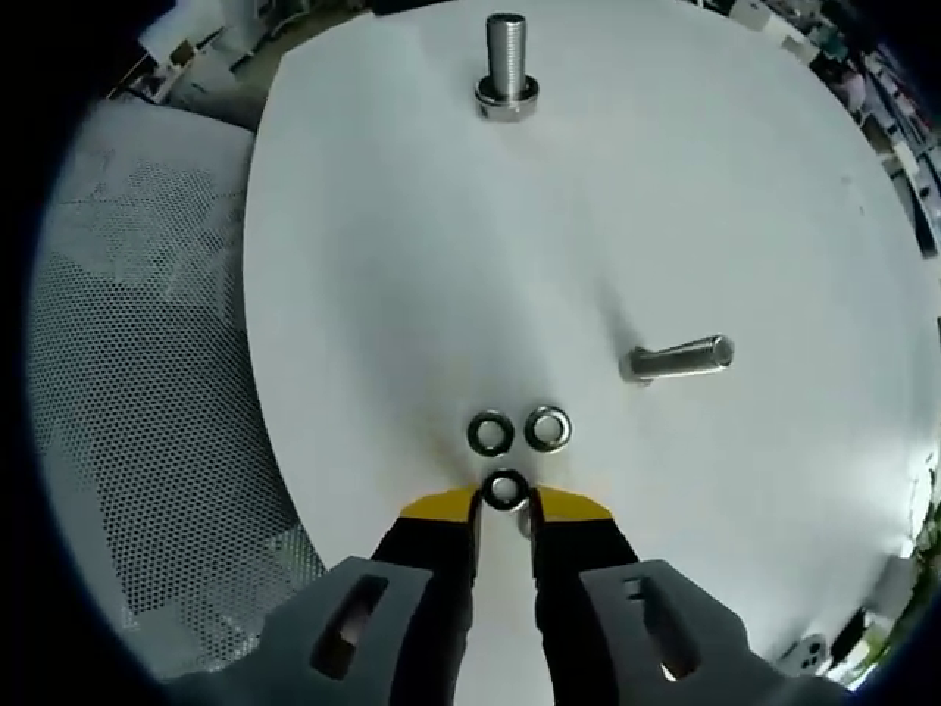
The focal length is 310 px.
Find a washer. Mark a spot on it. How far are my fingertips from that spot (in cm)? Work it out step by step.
Where the fingertips would meet: pixel (519, 482), depth ~ 12.8 cm
Washer: pixel (544, 412), depth ~ 12.3 cm
Forward = object depth - fingertip depth = 12.3 - 12.8 = -0.5 cm
Right of the fingertips ~ 0.9 cm
Down from the fingertips ~ -3.2 cm
Total distance = sqrt(forward**2 + right**2 + down**2) = sqrt((-0.5)**2 + 0.9**2 + (-3.2)**2) = 3.4 cm
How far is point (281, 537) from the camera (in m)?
0.13
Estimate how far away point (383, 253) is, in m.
0.13
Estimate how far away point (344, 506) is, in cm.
12.3
